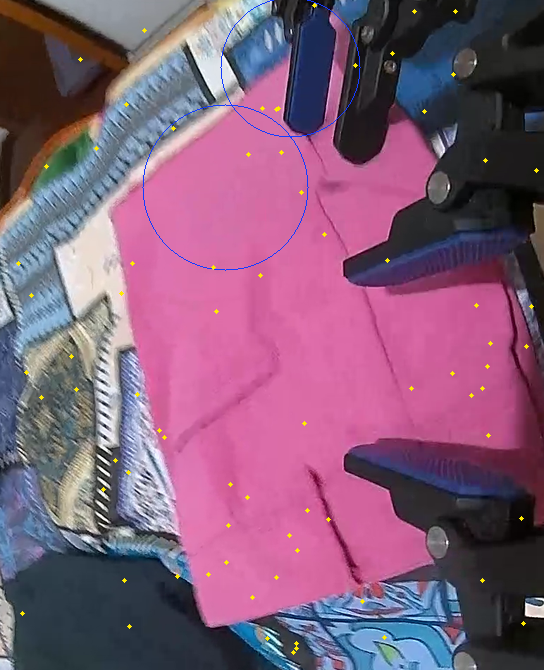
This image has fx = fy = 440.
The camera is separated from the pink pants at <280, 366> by 18.4 cm.
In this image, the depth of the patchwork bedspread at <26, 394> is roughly 46.4 cm.
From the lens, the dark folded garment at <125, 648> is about 30.8 cm away.
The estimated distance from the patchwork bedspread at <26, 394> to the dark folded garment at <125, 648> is 31.6 cm.
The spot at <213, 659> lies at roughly 27.8 cm from the camera.
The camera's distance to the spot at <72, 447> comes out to 36.4 cm.
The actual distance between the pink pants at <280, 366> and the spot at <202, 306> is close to 7.1 cm.
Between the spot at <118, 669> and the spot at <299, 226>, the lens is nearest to the spot at <299, 226>.
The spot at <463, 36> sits 16.1 cm from the camera.
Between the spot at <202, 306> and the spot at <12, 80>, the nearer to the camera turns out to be the spot at <202, 306>.
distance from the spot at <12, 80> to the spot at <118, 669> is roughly 234.0 cm
